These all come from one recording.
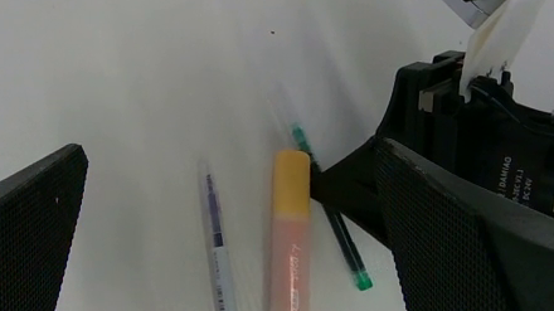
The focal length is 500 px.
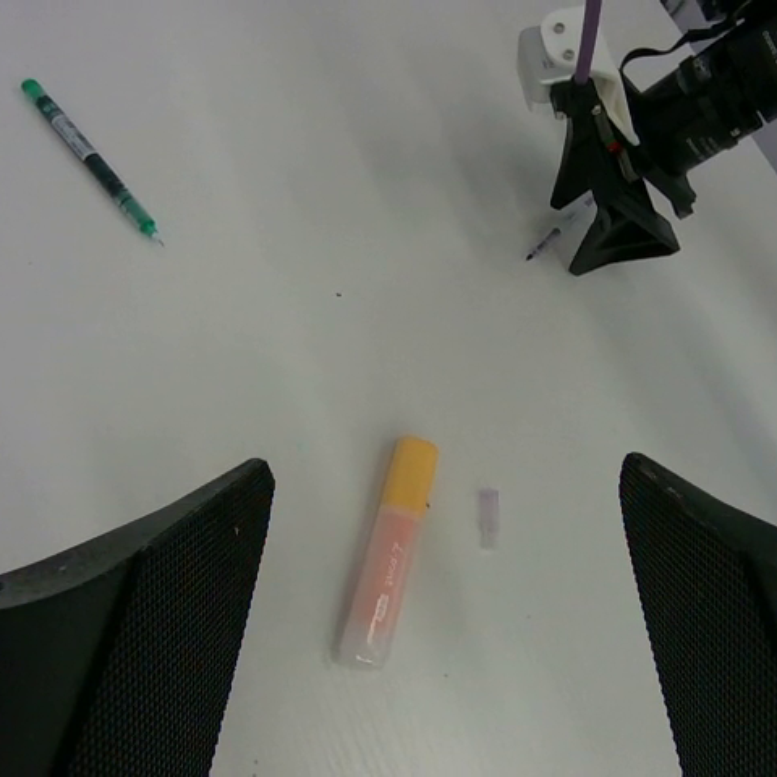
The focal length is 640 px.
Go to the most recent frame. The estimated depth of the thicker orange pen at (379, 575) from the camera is 30.5 cm.
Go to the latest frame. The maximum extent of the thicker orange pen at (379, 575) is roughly 11.6 cm.
